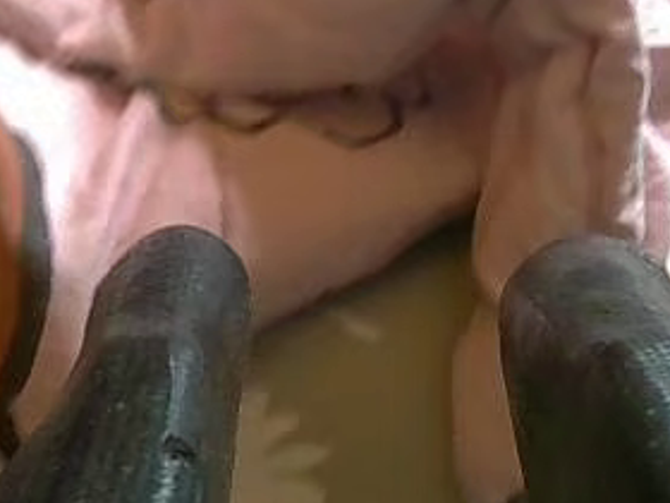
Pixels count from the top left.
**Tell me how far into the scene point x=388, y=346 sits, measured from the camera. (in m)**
Estimated at 0.265 m.

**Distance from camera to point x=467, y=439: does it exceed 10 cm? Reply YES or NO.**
YES.

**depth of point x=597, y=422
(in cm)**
Maybe 7.2 cm.

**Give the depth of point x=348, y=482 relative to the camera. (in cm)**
Close to 25.6 cm.

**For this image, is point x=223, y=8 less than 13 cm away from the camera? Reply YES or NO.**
NO.

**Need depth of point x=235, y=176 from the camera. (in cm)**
Roughly 26.0 cm.

